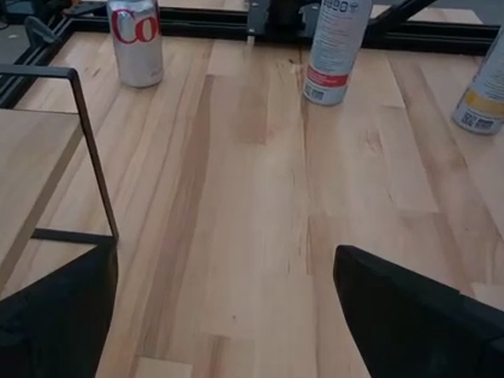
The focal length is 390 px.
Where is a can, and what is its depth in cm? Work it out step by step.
Pixel: (132, 4)
Opposite edges: (113, 37), (161, 32)
Span in the image = sqrt((161 - 113)^2 + (37 - 32)^2) = 48 px
Real span ≈ 6.2 cm
Distance from the camera = focal length * real span / span in the image = 390 * 6.2 / 48 = 50.4 cm
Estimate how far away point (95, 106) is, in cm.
52.8
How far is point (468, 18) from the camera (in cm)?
71.5
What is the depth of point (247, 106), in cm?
52.6
